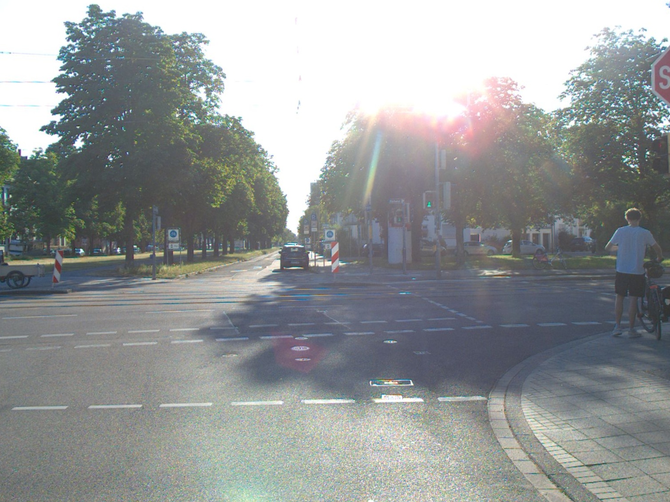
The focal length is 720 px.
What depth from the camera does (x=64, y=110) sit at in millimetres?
36922

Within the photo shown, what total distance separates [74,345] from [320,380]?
192 inches

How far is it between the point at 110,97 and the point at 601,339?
30.8m

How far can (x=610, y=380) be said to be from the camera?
756 cm

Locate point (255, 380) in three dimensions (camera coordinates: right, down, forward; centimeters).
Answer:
(-91, 141, 816)

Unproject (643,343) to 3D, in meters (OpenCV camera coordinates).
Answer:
(4.23, 1.21, 9.81)

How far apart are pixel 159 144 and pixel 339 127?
44.2 feet

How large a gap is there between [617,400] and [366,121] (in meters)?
41.0

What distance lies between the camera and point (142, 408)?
6.83 metres

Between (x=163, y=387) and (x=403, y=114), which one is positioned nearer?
(x=163, y=387)

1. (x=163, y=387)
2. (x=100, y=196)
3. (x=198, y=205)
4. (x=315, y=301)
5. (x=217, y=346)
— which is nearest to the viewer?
(x=163, y=387)

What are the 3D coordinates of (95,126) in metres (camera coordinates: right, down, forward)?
(-12.56, -6.22, 37.50)

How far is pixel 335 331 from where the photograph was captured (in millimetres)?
12098

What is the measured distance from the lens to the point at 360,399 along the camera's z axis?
7.21 m

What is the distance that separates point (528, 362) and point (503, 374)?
0.92 meters

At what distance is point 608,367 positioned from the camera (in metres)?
8.27

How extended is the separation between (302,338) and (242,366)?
8.10 ft

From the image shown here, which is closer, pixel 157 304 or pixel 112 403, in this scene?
pixel 112 403

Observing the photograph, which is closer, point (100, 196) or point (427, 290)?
point (427, 290)

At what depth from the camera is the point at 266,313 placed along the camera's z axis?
1493 centimetres

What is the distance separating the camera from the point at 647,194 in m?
37.9

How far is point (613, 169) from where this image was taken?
111 feet

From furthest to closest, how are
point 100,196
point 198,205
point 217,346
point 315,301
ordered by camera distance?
point 198,205, point 100,196, point 315,301, point 217,346
